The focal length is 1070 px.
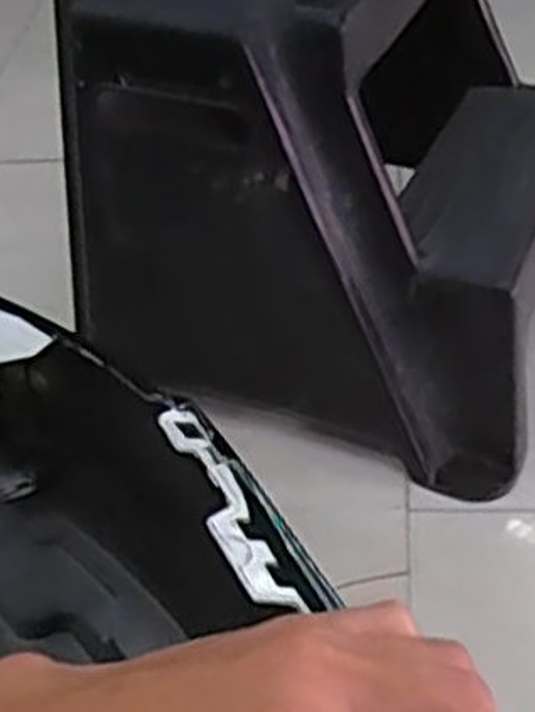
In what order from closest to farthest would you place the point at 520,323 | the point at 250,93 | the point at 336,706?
the point at 336,706, the point at 250,93, the point at 520,323

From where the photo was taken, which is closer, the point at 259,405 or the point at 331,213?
the point at 331,213

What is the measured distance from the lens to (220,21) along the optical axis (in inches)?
31.17

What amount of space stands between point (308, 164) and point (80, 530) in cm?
34.1

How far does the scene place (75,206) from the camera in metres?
0.952

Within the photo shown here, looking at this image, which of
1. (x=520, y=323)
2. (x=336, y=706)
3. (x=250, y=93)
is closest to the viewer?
(x=336, y=706)

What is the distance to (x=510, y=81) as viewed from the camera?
1085 mm

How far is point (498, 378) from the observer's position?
0.904 m

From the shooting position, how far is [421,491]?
0.949 m

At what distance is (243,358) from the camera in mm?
943

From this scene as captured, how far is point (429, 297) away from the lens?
2.891 ft

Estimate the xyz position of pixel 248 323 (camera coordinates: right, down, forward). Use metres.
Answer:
(-0.015, -0.029, 0.924)

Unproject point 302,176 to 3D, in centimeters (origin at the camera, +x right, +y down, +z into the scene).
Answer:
(2.8, -13.9, 82.6)

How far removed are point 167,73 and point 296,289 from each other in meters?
0.201

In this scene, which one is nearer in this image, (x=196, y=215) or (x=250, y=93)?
(x=250, y=93)

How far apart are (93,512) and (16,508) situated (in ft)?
0.158

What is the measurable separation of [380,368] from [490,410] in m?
0.103

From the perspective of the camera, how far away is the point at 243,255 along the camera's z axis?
889mm

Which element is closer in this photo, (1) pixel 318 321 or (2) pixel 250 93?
(2) pixel 250 93

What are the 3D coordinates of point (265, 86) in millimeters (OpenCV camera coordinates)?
(-1, -200, 794)

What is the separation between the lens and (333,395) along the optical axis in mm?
941

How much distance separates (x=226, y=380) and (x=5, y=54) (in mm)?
876

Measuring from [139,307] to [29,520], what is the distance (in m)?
0.359
